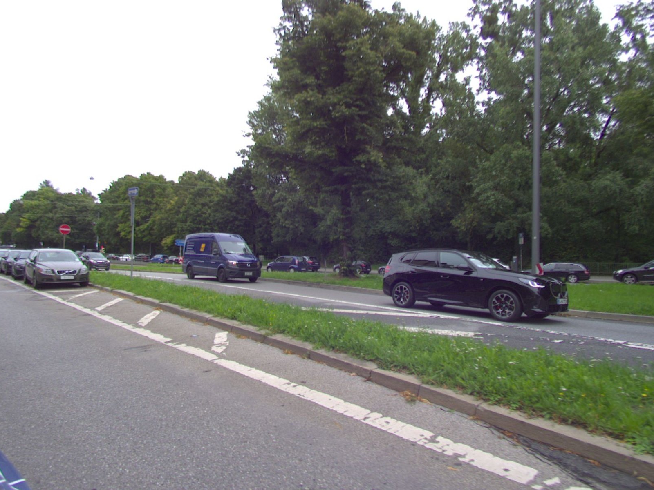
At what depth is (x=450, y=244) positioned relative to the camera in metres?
49.1

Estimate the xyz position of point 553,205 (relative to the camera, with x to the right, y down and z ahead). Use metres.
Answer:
(21.66, -3.71, 40.20)

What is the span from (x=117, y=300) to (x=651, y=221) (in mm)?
36588

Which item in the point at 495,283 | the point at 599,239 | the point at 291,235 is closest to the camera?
the point at 495,283

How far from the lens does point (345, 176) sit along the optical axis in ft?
66.9

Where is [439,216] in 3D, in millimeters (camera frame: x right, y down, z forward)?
(12843, -3219, 47633)

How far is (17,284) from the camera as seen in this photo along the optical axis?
15810 millimetres

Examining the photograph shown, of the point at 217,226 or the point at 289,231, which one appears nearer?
the point at 289,231

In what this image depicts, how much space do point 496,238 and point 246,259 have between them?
111 ft

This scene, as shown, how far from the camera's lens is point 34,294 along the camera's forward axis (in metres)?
12.4

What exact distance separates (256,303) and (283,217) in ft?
142

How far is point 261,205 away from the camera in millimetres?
57121

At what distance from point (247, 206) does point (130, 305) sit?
172 feet

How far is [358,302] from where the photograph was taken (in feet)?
40.1

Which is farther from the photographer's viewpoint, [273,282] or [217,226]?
[217,226]

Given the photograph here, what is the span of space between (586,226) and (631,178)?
750 centimetres

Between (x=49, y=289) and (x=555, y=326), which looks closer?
(x=555, y=326)

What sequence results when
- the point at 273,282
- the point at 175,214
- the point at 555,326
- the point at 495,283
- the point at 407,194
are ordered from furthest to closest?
the point at 175,214 > the point at 273,282 > the point at 407,194 > the point at 495,283 > the point at 555,326

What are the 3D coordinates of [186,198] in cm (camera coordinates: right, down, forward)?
(-2652, -851, 7575)

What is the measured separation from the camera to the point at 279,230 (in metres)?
56.2

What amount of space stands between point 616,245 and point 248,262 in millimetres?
33821

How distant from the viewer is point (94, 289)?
14.3m

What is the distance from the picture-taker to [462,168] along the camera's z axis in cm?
4089
